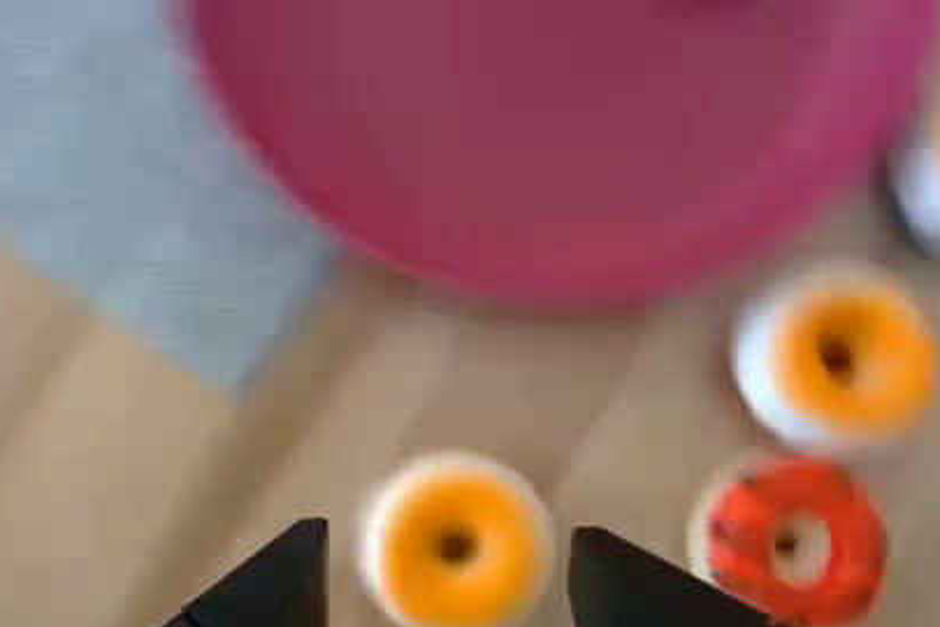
Q: To increase the gap between the tiny orange donut at <453, 546> and the red donut at <794, 539> by moving only the tiny orange donut at <453, 546>, do I sweep it left or right in the image?
[A] left [B] right
A: [A]
Q: Would a rightward sideways sweep of the gripper, in the camera's view, be the direction that could clip the red donut at <794, 539>?
[A] yes [B] no
A: [A]
